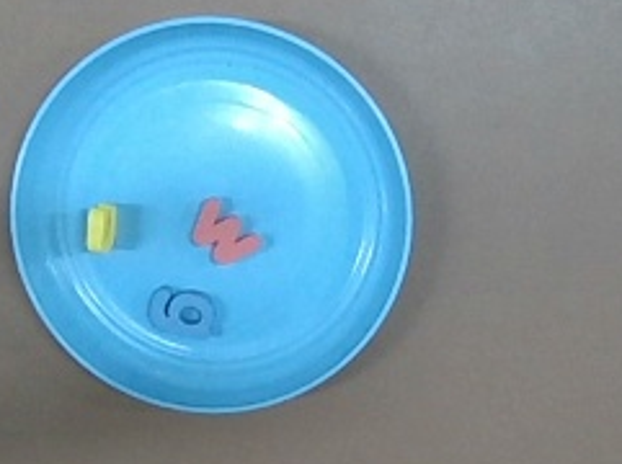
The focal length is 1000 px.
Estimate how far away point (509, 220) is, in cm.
51.7
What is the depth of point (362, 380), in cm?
53.1
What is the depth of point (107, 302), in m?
0.513
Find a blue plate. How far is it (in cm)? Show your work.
Pixel: (212, 189)
Endpoints: (11, 215), (411, 215)
Apparent span = 411 − 11 = 400 px
Real span ≈ 19.8 cm
Depth = focal length × real span ÷ apparent span = 1000 × 19.8 ÷ 400 = 49.5 cm
